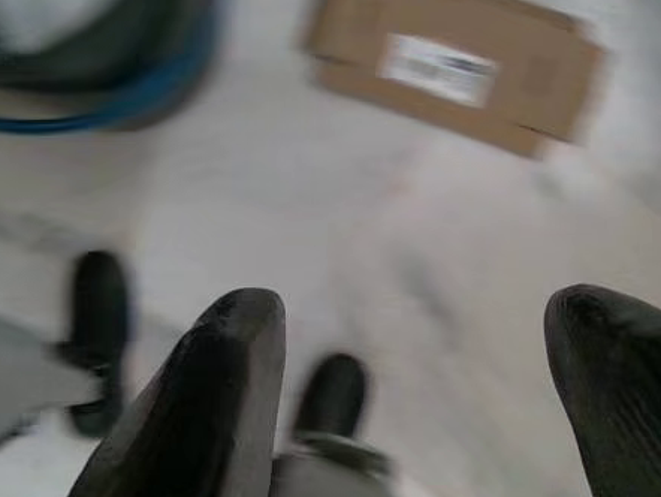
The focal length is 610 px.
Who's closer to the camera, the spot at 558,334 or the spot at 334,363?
spot at 558,334
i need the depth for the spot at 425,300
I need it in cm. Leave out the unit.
62.1
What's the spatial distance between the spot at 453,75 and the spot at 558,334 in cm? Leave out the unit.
52.9
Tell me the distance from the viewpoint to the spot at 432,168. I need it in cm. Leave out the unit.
61.5
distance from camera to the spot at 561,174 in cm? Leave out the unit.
61.3
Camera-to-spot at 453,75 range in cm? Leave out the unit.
58.5
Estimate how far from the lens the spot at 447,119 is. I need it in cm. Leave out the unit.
59.6
